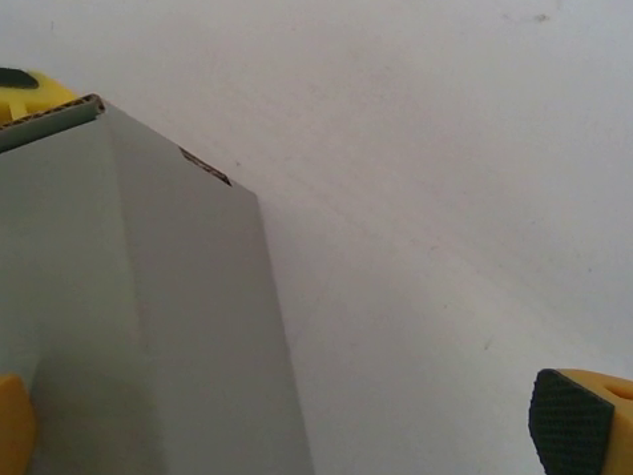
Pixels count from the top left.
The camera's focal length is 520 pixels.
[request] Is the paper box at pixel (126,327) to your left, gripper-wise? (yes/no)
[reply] yes
